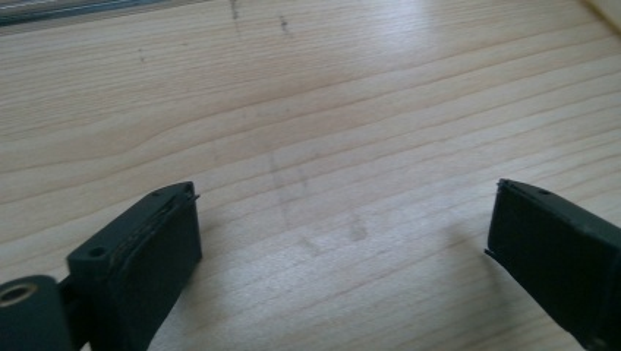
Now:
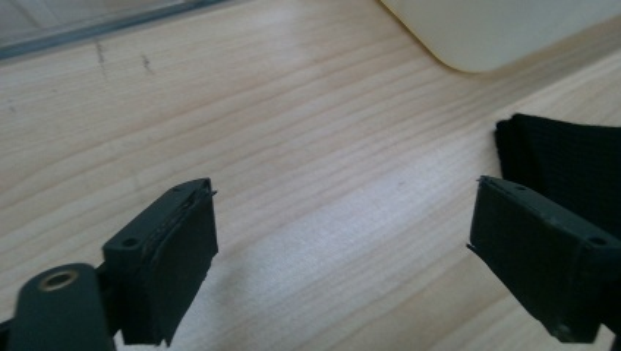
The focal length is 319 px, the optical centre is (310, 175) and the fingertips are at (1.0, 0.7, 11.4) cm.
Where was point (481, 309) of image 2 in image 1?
out of view
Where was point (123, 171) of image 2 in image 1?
[257, 146]
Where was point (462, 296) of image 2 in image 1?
out of view
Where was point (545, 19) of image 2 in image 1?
out of view
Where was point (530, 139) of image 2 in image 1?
out of view
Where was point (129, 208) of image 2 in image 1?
[263, 191]
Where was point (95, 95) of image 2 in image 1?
[228, 54]
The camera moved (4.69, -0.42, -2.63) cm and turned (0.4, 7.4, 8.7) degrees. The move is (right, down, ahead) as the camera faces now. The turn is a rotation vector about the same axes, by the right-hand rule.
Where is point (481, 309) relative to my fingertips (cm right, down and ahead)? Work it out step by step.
Match in image 1: out of view, so can't triangulate
Depth by eye: about 12.2 cm
Right of the camera = (x - centre x) * depth / focal length = (481 - 310) * 12.2 / 319 = 6.5 cm
Down from the camera = (y - centre y) * depth / focal length = (309 - 175) * 12.2 / 319 = 5.1 cm
From the fingertips = (right, down, depth) - fingertips = (6.5, 5.1, 12.2) - (1.0, 0.7, 11.4) = (5.5, 4.4, 0.8) cm
If I closed now, would that point be between the fingertips? no
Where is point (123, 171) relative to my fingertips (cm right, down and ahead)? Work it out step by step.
Match in image 1: (257, 146)
Lens distortion: small
Corrected for the turn = (257, 146) rotated by (-0.4, -7.4, -8.7) degrees = (210, 159)
Disparity in x = 210 - 123 = 87 px
Pixels from centre = 210 - 310 = -100 px
Depth = (focal length * move right - pixels from centre * move ahead) / disparity = (319 * 4.69 - (-100) * (-2.63)) / 87 = (1496.11 - 263) / 87 = 1233.11 / 87 = 14.2 cm
Right of the camera = (x - centre x) * depth / focal length = (123 - 310) * 14.2 / 319 = -8.3 cm
Down from the camera = (y - centre y) * depth / focal length = (171 - 175) * 14.2 / 319 = -0.2 cm
From the fingertips = (right, down, depth) - fingertips = (-8.3, -0.2, 14.2) - (1.0, 0.7, 11.4) = (-9.3, -0.9, 2.8) cm
If I closed now, would that point be between the fingertips? no
